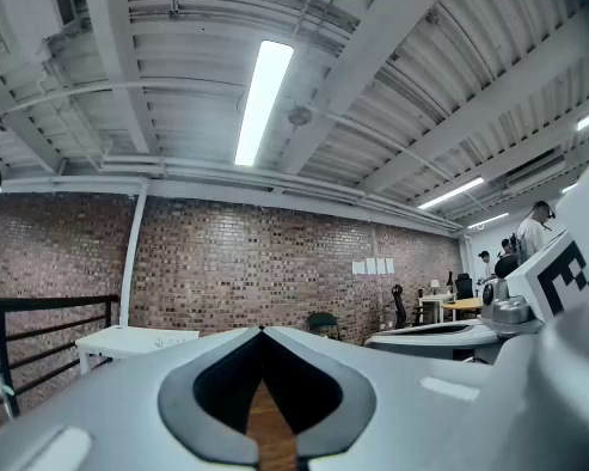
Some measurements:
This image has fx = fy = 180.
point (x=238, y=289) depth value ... 86.0 in.
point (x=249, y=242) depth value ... 95.3 in.
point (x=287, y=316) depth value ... 93.2 in.
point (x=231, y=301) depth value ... 82.9 in.
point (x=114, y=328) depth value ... 36.5 in.
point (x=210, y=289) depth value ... 80.2 in.
